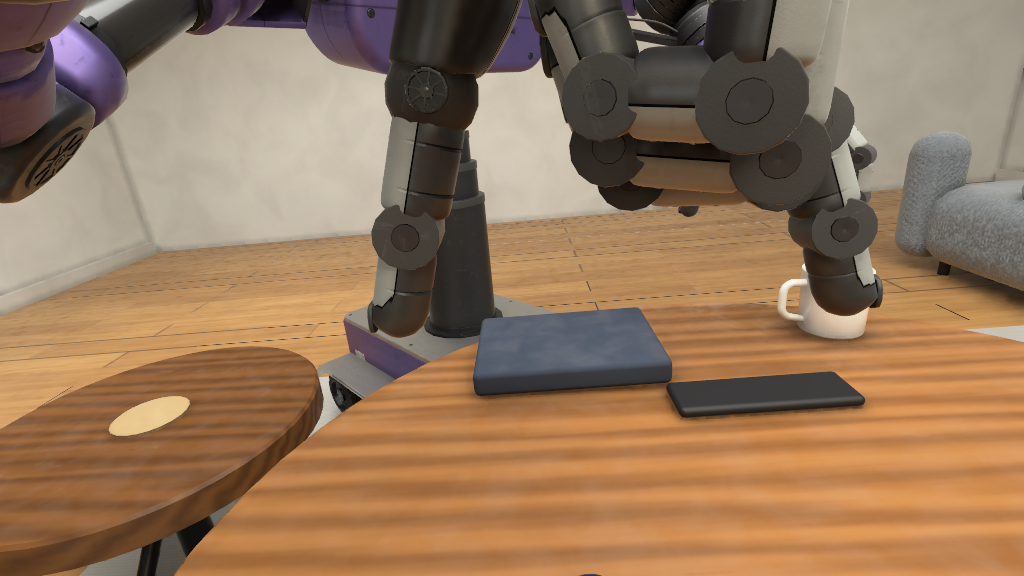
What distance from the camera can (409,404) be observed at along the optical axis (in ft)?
2.152

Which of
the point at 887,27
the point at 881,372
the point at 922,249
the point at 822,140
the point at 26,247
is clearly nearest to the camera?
the point at 822,140

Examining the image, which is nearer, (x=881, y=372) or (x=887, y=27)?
(x=881, y=372)

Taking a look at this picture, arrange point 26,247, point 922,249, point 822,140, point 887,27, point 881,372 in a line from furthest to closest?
point 887,27 → point 26,247 → point 922,249 → point 881,372 → point 822,140

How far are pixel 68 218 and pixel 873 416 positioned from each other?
4.239 m

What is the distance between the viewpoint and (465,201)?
111.5cm

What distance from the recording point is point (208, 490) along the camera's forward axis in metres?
0.700

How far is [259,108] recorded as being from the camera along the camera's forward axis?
11.606 ft

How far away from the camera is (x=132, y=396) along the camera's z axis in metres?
0.956

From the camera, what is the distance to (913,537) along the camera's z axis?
402 mm

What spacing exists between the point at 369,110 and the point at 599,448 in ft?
11.488

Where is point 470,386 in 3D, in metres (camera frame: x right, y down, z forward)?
(-0.057, 0.136, 0.685)

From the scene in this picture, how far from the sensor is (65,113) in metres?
0.424

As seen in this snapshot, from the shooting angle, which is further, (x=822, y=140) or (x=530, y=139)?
(x=530, y=139)

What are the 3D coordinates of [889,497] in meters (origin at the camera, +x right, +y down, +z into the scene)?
(0.336, 0.186, 0.442)

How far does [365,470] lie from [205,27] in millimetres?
610

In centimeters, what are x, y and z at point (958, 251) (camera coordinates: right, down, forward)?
(169.0, -13.8, 188.1)

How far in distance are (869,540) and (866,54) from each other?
4.068 meters

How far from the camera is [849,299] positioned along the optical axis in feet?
0.682

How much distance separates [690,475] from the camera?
1.604ft

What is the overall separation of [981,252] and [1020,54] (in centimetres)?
278.3

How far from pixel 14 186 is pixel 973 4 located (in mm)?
4820

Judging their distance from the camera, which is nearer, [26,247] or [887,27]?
[26,247]
